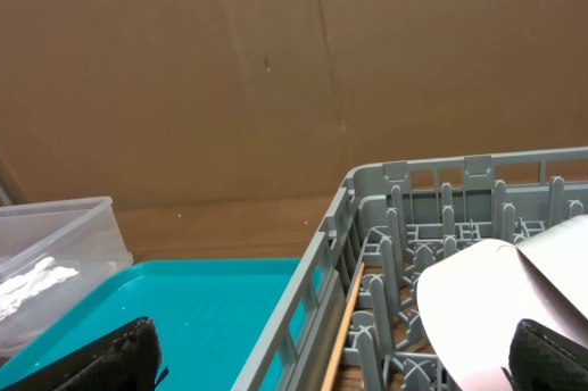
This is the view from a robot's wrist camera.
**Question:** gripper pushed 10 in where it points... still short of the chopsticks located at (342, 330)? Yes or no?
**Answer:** no

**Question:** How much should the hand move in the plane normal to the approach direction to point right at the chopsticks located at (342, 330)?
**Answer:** right 0.3 in, down 6.7 in

